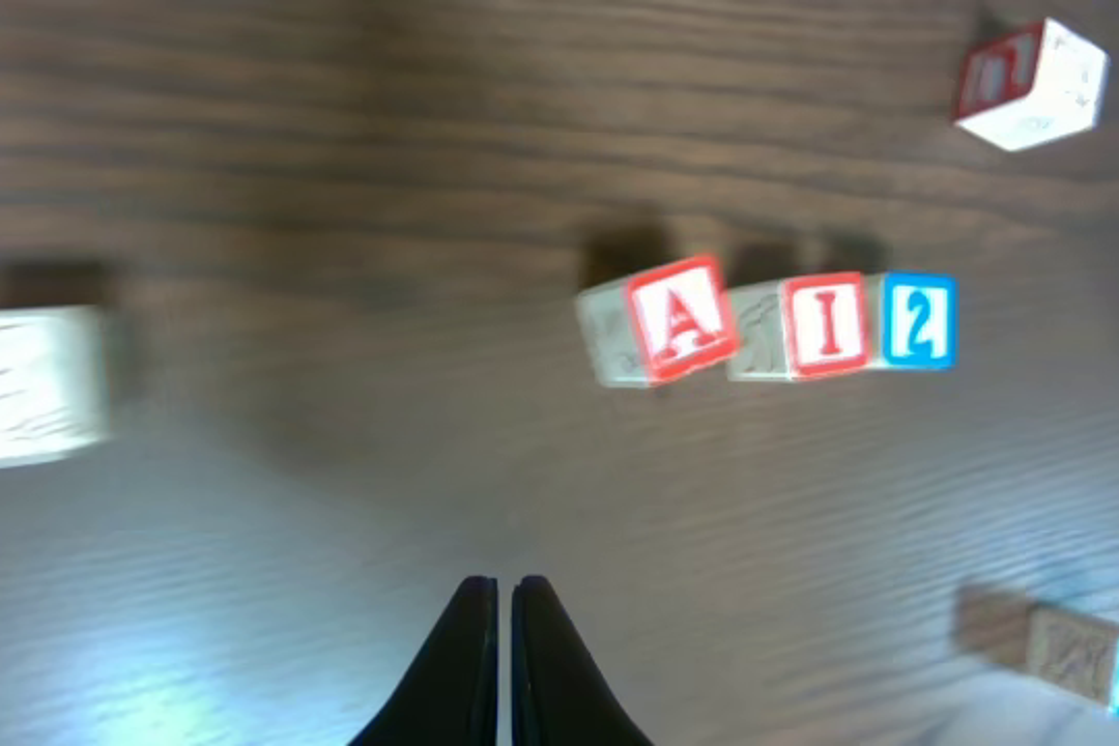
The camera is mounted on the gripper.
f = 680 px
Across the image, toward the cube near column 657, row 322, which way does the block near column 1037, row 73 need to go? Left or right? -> Left.
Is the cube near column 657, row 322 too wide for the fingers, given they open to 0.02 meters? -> Yes.
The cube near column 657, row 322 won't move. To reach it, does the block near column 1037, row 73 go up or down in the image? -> Down.
